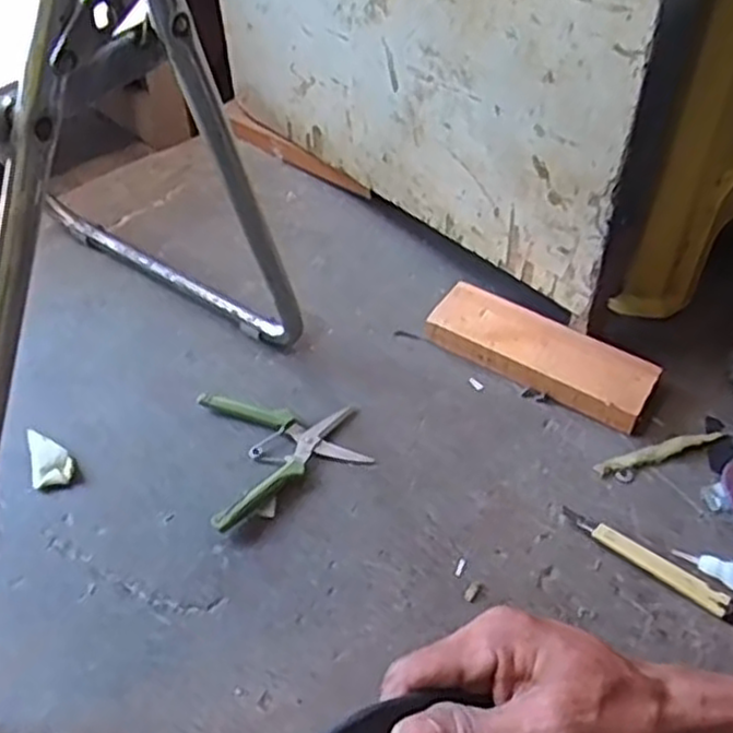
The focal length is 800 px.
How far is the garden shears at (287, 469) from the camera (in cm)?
76.5
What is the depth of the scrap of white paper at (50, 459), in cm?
76.1
